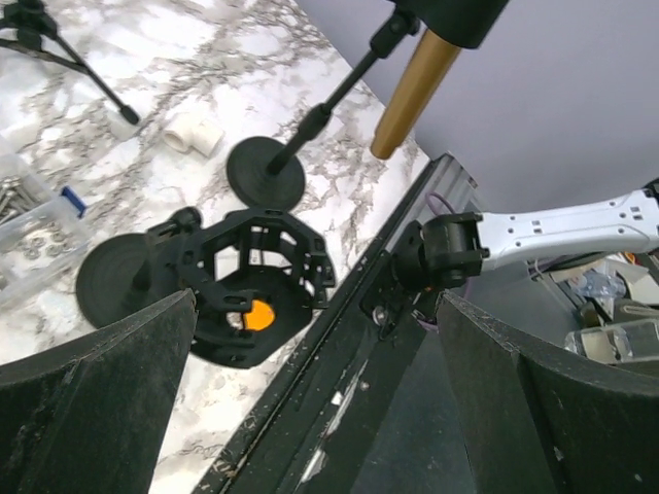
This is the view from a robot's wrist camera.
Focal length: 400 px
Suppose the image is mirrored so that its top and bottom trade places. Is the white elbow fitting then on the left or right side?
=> Left
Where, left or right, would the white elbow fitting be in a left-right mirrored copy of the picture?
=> Right
